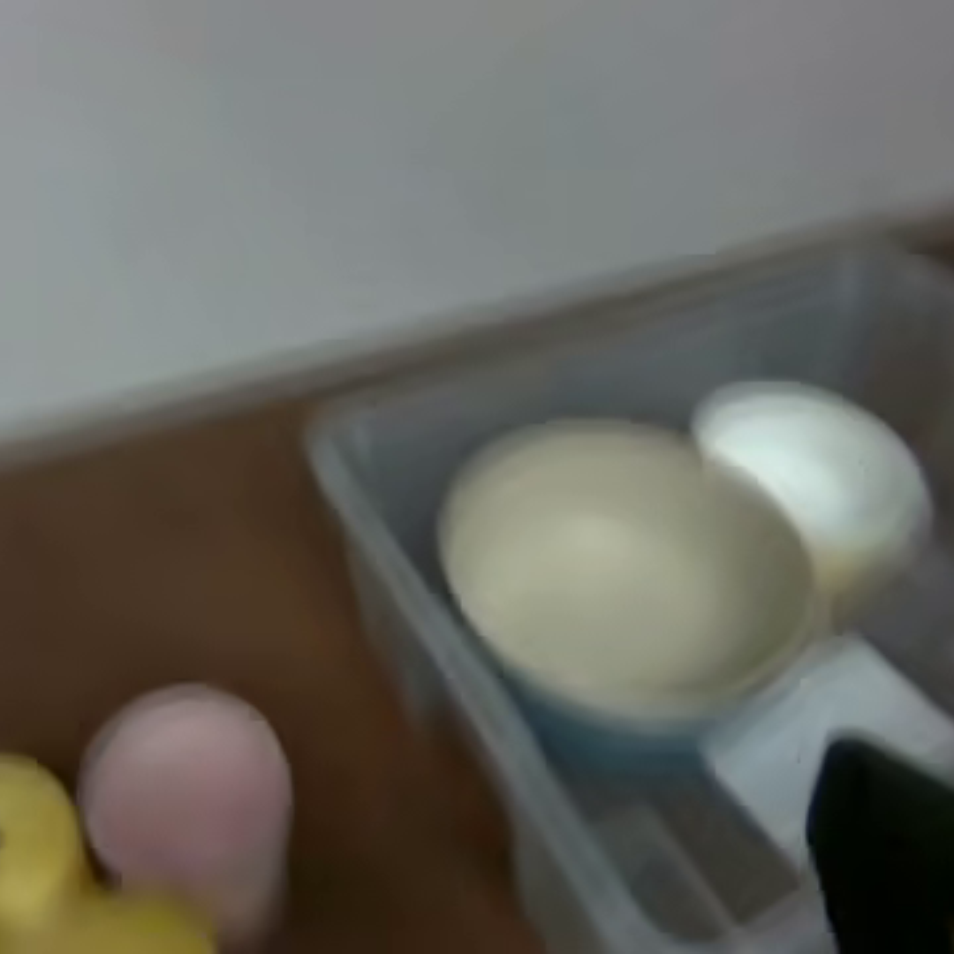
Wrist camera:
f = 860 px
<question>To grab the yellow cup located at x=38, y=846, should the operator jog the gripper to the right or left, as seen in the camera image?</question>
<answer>left</answer>
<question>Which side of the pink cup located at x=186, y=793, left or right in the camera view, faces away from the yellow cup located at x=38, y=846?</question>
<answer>right</answer>
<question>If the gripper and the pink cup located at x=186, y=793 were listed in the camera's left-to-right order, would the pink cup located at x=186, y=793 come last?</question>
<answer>no</answer>
